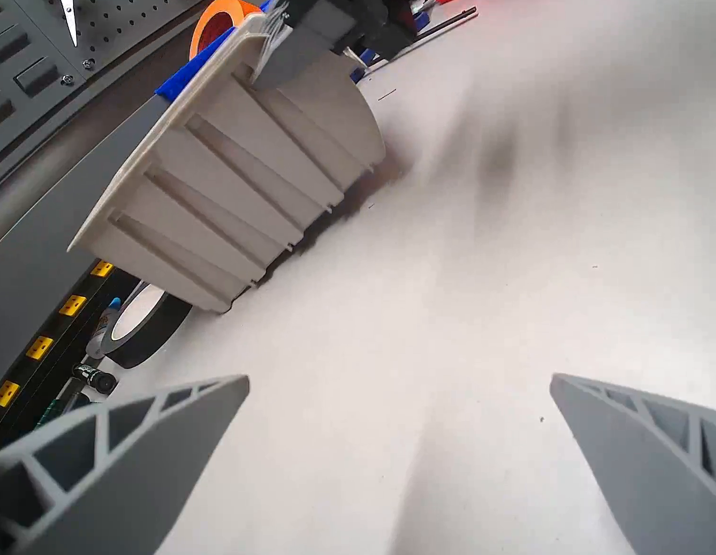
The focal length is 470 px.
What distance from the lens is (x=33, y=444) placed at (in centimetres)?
7.0

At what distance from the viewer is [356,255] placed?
0.315m

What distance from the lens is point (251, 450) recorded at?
0.246 m

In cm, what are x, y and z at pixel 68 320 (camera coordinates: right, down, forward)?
(-35.0, 5.4, 54.6)

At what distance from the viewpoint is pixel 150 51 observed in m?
0.601

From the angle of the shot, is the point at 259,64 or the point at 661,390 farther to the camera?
the point at 259,64

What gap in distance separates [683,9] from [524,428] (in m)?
0.317

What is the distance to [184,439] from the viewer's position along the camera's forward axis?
0.295 feet

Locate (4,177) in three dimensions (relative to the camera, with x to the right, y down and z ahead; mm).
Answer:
(-377, -103, 458)

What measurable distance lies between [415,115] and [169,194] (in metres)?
0.241

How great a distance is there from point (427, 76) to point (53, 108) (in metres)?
0.428

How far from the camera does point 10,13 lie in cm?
45.8

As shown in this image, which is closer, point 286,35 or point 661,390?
point 661,390

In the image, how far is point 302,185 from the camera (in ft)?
1.084

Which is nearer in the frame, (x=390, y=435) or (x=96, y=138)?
(x=390, y=435)

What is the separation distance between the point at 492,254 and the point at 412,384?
78 millimetres

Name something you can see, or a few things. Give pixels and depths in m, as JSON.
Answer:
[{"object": "large beige ribbed tool box", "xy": [237, 178], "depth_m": 0.312}]

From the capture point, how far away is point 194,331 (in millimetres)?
398
